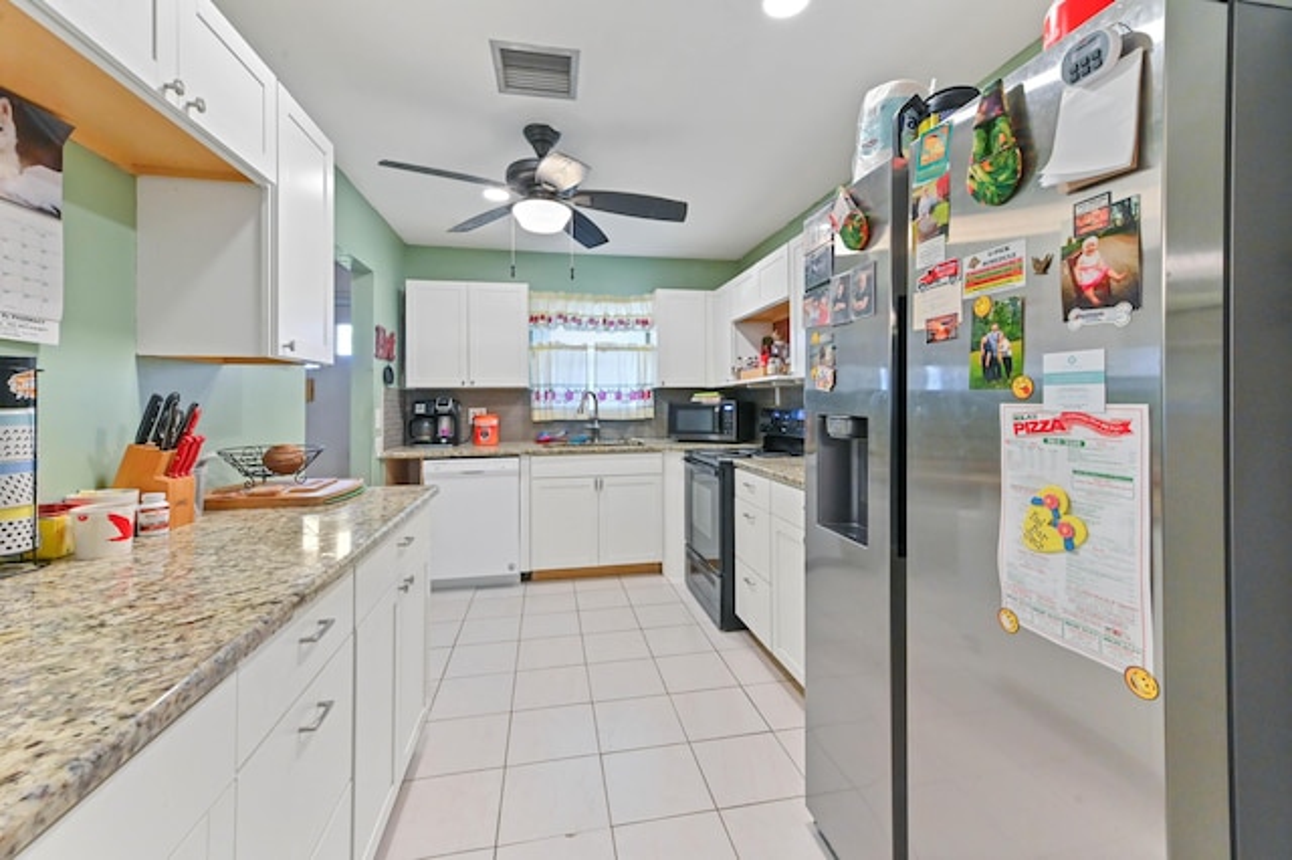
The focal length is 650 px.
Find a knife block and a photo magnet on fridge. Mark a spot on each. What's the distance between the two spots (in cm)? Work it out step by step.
Knife block: at (156, 481), depth: about 152.1 cm
Photo magnet on fridge: at (1101, 263), depth: about 95.5 cm
Difference in the image plane: about 184.0 cm
Depth difference = 152.1 - 95.5 = 56.6 cm
Total distance = sqrt(difference in the image plane^2 + depth difference^2) = sqrt(184.0^2 + 56.6^2) = 192.5 cm
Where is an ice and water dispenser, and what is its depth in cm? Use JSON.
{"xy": [842, 477], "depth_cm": 168.7}
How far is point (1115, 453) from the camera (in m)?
0.94
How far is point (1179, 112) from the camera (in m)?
0.89
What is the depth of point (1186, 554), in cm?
89.6
